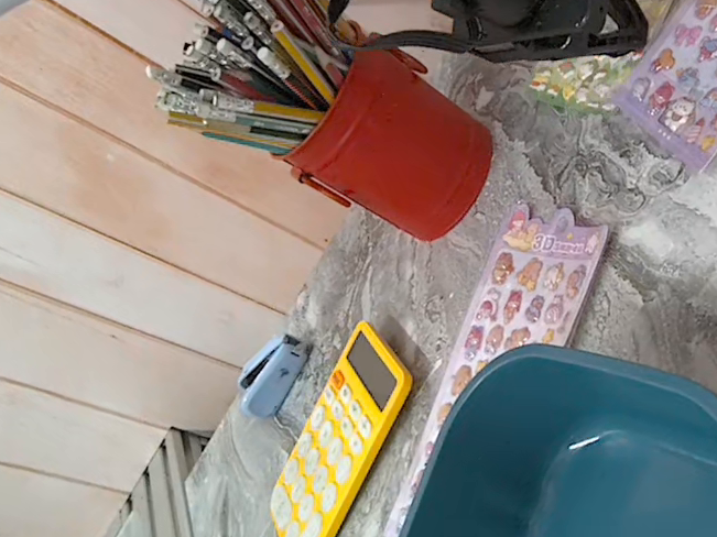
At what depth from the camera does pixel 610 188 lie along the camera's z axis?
39.9 cm

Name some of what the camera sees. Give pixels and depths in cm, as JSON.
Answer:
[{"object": "red pencil cup", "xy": [397, 148], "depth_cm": 48.3}, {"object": "box", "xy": [591, 513], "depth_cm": 32.1}]

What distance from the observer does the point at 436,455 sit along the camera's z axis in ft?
1.10

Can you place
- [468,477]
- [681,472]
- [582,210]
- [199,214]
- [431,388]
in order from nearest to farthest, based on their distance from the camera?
[681,472]
[468,477]
[582,210]
[431,388]
[199,214]

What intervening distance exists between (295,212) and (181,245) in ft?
0.34

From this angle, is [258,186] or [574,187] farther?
[258,186]

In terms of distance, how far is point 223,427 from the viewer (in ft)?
2.32

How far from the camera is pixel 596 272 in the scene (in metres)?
0.38

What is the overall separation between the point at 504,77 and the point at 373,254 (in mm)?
166

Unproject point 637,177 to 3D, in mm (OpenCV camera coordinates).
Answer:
(152, -47, 384)

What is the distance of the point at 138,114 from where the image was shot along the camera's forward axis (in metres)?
0.70

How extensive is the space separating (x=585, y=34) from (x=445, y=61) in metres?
0.33

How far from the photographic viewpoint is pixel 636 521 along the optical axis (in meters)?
0.30

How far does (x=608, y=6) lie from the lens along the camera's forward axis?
0.31 meters

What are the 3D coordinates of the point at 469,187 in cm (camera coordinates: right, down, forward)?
(7.8, -5.2, 50.8)

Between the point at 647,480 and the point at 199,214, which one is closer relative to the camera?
the point at 647,480

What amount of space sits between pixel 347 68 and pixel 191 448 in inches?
17.87

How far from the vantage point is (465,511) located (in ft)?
1.11
